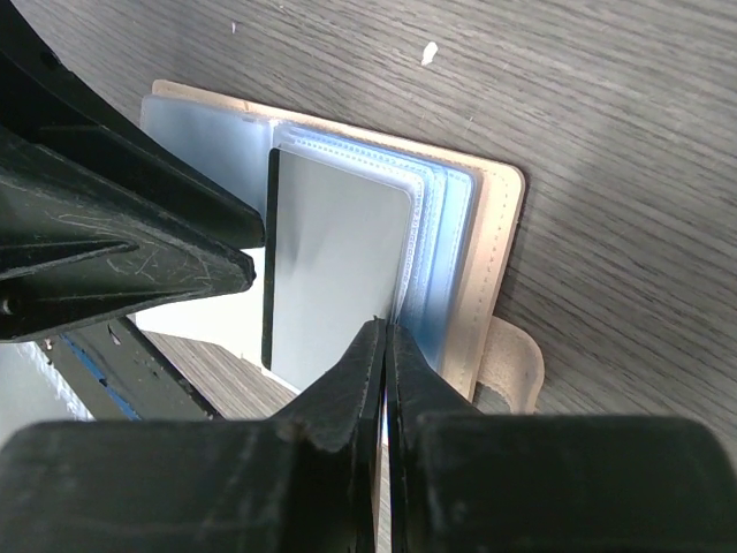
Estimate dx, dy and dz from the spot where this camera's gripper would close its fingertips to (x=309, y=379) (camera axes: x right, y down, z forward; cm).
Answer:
(-2.6, 2.0, 3.1)

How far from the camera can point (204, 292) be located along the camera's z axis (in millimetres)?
163

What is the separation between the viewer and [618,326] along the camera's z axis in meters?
0.116

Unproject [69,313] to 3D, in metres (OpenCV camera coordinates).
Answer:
(-0.094, 0.012, 0.160)

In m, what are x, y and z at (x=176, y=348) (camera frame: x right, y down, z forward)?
(-0.098, 0.037, 0.259)

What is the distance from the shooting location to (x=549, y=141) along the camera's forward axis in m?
0.116

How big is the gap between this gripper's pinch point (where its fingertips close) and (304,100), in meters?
0.079

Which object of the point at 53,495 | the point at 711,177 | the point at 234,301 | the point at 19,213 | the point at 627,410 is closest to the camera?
the point at 53,495

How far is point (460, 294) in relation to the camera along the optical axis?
0.447 feet

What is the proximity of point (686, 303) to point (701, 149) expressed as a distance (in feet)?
0.109

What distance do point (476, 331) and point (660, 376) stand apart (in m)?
0.046

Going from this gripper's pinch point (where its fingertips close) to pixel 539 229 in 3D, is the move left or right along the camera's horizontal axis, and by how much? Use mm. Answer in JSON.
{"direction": "right", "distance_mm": 38}

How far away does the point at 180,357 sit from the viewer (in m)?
0.260

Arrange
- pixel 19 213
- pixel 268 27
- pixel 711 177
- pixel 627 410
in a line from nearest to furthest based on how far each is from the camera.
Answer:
pixel 711 177, pixel 627 410, pixel 19 213, pixel 268 27

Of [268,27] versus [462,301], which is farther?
[268,27]

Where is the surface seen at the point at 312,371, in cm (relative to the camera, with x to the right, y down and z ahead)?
(-2.0, 3.4, 17.8)

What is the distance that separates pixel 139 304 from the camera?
6.32 inches

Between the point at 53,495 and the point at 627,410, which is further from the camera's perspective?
the point at 627,410

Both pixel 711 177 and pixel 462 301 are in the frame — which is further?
pixel 462 301

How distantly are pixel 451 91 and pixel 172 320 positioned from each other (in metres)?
0.153

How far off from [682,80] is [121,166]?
153 mm

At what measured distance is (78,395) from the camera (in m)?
0.356

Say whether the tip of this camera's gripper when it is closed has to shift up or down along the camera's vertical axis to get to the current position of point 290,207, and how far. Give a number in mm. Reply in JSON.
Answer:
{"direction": "up", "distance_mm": 40}

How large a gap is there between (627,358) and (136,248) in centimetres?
13.8

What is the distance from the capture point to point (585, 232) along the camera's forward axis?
116mm

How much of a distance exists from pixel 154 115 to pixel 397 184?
107 millimetres

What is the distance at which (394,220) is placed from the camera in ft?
0.462
